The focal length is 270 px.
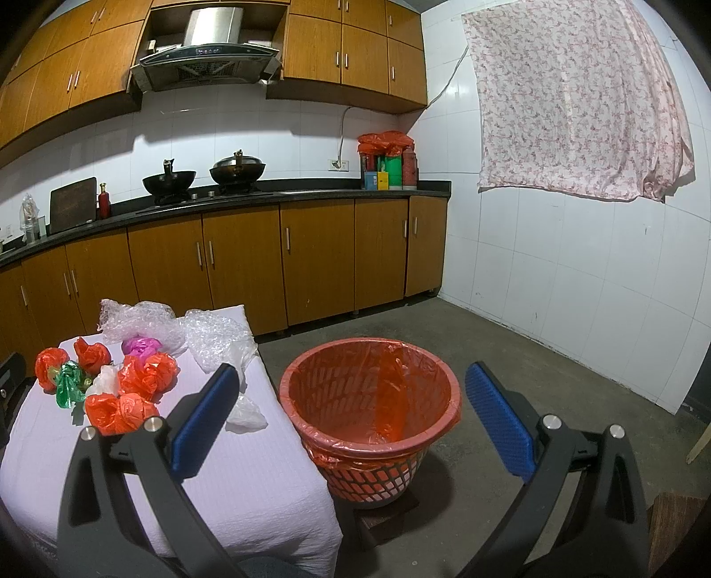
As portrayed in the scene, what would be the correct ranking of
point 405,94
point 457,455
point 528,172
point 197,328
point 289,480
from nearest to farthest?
point 289,480
point 197,328
point 457,455
point 528,172
point 405,94

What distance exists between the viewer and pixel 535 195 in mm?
1203

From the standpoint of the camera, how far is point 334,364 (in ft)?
1.702

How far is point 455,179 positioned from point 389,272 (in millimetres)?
803

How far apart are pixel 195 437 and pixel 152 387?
0.373 meters

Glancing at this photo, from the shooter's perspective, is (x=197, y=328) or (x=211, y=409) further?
(x=197, y=328)

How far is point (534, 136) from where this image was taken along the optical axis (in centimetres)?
110.4

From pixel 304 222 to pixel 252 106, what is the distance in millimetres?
1002

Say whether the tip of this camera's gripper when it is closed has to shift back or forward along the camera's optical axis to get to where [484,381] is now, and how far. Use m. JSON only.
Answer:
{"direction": "back", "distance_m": 0.035}

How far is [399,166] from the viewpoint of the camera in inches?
73.12

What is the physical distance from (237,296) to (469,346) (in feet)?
4.062

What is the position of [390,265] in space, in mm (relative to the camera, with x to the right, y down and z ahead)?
(225, -156, 1681)

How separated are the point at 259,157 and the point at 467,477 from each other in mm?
2006

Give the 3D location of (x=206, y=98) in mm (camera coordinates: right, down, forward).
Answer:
(-967, -1258, 1258)

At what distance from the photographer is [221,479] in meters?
0.221

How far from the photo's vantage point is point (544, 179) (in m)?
1.129

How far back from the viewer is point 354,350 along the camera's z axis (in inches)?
20.86

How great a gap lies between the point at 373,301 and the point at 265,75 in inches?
65.95

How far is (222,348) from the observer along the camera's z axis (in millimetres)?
426

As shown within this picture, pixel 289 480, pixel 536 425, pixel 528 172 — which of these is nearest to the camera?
pixel 536 425

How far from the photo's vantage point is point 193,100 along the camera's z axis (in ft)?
4.006

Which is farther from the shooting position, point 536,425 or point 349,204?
point 349,204

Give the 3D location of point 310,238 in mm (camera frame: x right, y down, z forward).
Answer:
(-222, -265, 1370)

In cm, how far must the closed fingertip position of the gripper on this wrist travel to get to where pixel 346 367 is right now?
42.1

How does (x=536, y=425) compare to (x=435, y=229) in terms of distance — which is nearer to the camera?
(x=536, y=425)

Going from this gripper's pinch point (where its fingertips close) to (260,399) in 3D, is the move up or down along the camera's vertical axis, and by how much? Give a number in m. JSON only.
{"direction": "down", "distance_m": 0.116}

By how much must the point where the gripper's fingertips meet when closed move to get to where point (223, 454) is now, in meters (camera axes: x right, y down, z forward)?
(-0.157, 0.159, 0.126)
